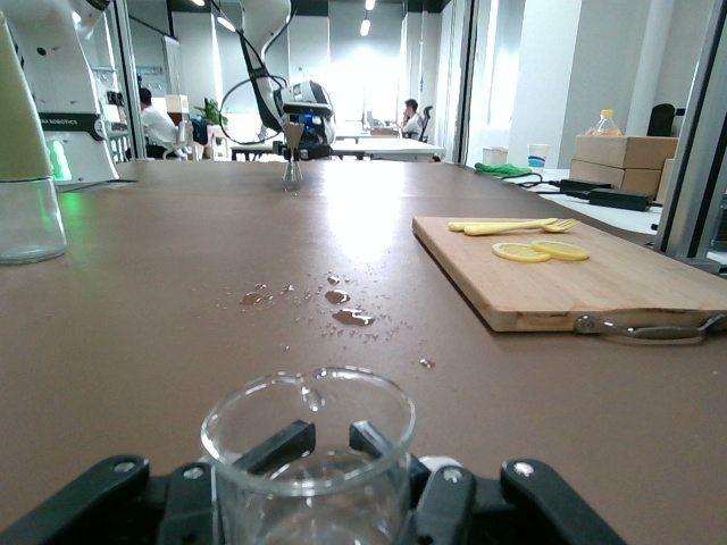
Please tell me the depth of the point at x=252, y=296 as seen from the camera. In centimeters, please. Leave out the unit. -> 37.8
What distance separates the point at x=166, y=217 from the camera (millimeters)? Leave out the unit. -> 669
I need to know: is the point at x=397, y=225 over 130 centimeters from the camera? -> no
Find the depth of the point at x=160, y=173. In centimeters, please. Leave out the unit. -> 121.0
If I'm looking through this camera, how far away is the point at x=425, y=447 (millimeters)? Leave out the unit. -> 204
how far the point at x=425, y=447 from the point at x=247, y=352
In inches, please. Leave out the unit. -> 5.4
